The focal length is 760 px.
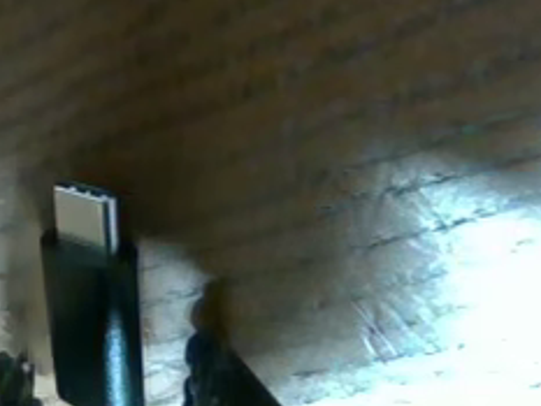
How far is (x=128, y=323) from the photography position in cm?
8.9

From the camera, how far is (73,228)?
0.084 meters

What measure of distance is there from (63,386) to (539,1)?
0.067 meters

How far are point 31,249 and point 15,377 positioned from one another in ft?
0.050

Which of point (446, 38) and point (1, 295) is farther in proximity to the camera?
point (1, 295)

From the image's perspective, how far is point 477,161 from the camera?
80 mm

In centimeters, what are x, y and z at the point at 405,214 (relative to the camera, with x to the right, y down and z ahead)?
(1.3, 0.1, 8.4)

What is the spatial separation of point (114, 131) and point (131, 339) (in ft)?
0.086

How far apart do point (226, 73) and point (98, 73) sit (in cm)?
1.3

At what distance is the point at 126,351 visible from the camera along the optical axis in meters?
0.091

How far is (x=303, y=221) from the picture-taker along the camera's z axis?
0.085 metres

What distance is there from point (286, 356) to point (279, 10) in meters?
0.043

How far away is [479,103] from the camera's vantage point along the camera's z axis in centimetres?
7.7

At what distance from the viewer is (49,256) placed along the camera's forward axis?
85mm

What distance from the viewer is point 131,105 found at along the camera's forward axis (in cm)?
7.8

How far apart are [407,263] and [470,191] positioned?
0.035 feet

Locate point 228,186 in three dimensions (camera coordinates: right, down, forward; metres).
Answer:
(-0.005, -0.002, 0.083)

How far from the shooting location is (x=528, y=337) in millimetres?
91

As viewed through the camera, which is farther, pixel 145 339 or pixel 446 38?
pixel 145 339

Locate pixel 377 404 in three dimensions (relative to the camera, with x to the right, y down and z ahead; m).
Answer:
(0.012, 0.024, 0.099)
